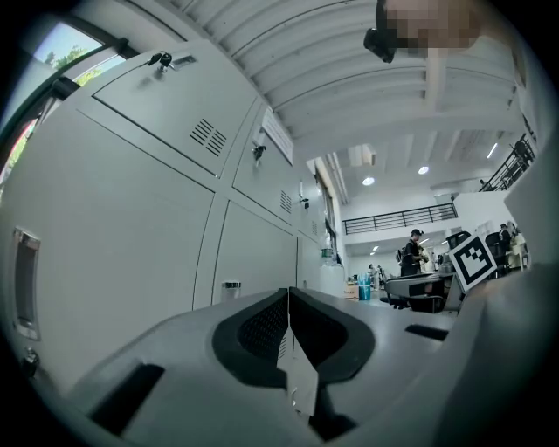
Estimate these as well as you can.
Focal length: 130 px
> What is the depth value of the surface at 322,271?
About 67.7 cm.
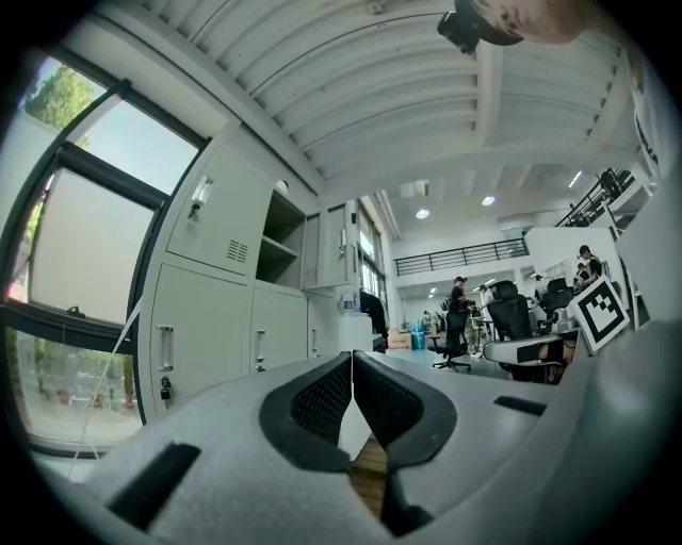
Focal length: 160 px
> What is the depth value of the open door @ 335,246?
About 72.3 cm.
